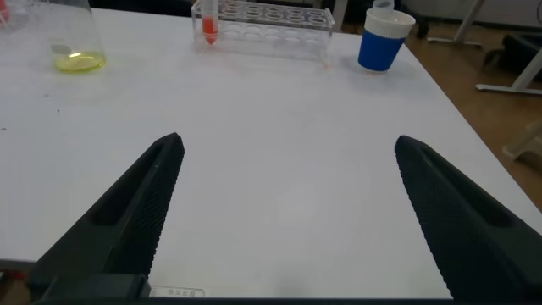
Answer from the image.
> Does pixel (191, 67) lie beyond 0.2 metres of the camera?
yep
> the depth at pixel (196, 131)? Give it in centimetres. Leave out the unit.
34.0
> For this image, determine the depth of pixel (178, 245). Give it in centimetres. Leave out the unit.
23.4
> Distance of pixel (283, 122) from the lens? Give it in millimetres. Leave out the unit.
368
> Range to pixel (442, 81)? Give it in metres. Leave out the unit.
2.065
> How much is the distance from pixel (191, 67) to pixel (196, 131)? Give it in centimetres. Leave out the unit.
16.5
